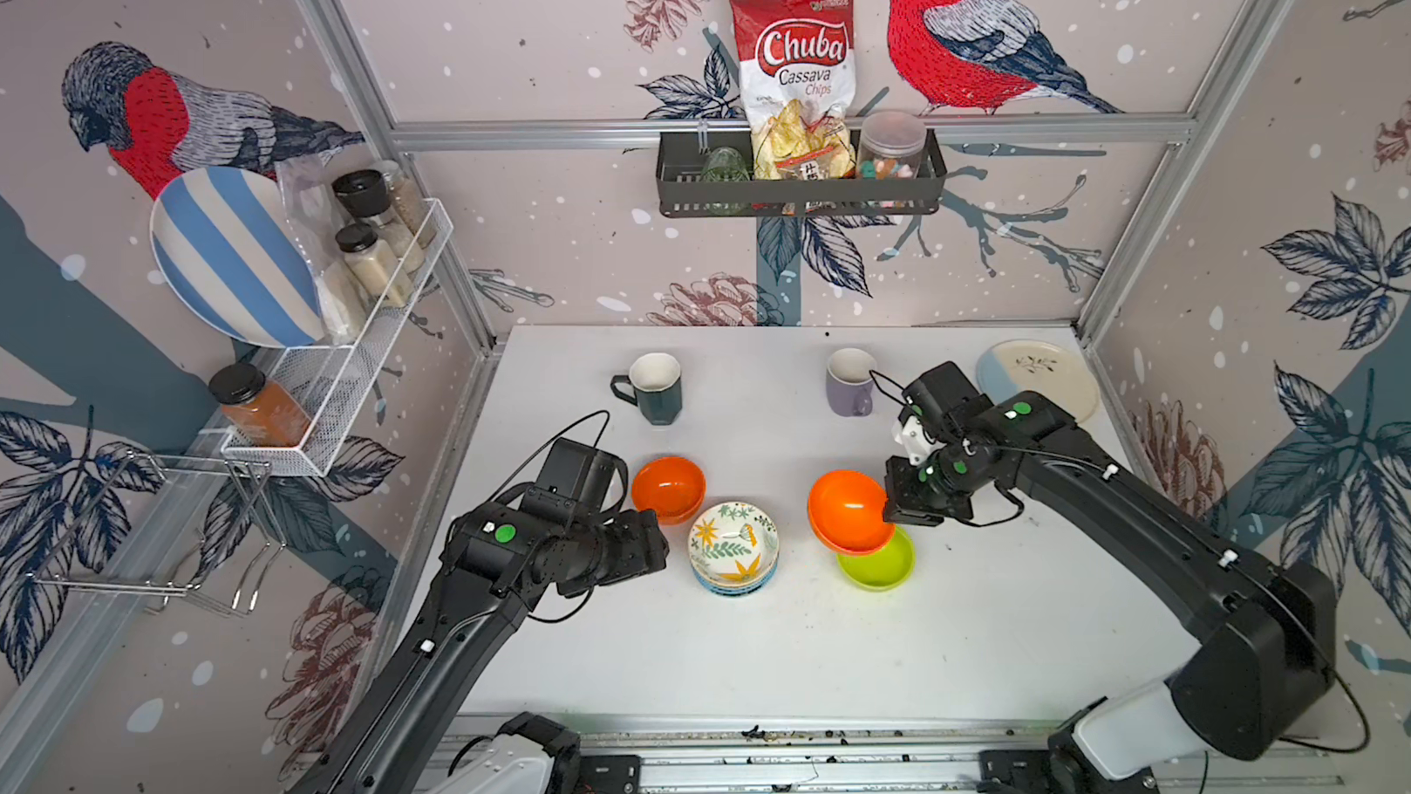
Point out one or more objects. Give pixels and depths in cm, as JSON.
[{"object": "blue yellow patterned bowl", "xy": [753, 588], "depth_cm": 84.3}, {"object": "clear jar pink lid", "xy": [893, 143], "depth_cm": 82.9}, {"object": "orange spice jar", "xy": [256, 412], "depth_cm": 62.0}, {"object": "green glass jar", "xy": [723, 166], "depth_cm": 94.6}, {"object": "red Chuba chips bag", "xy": [796, 47], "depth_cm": 80.4}, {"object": "blue white striped plate", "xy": [228, 240], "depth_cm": 68.0}]
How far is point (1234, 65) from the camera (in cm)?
85.8
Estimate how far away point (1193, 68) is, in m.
0.902
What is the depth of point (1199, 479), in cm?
98.0
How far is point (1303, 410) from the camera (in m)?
0.792
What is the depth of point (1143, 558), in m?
0.485
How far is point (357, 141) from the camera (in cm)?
91.3
